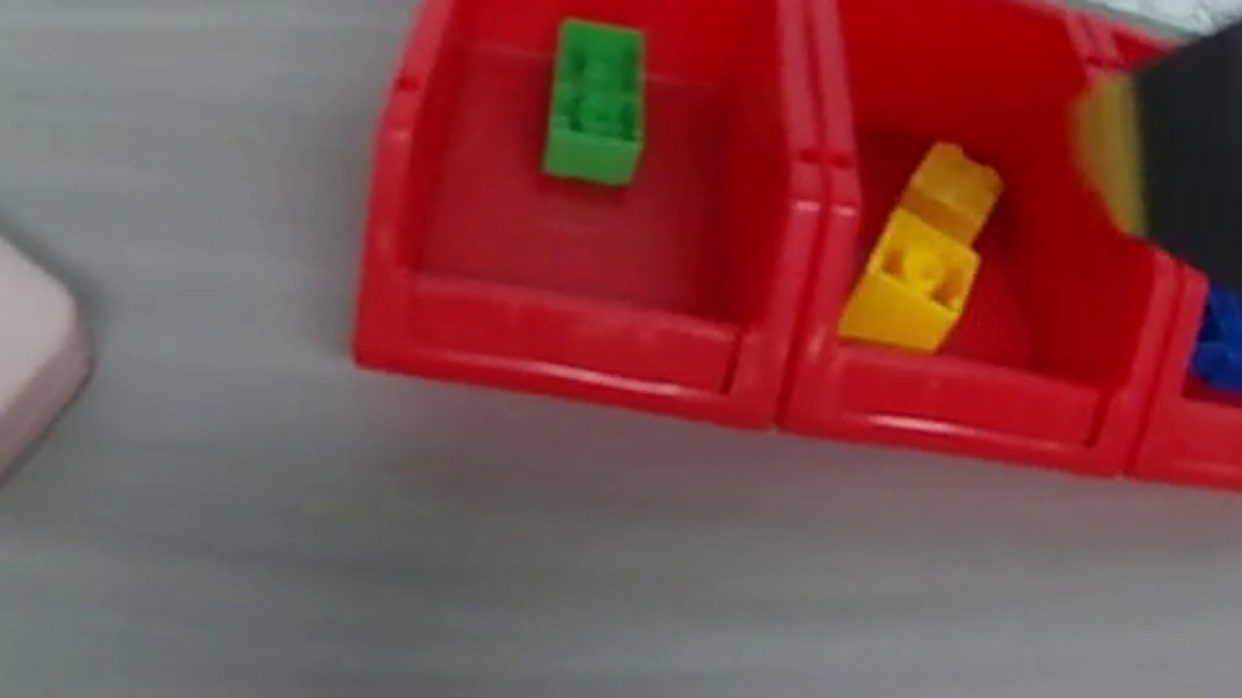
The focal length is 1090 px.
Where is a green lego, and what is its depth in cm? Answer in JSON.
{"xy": [596, 102], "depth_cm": 37.6}
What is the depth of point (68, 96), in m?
0.37
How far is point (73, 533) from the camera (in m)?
0.27
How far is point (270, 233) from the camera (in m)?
0.35
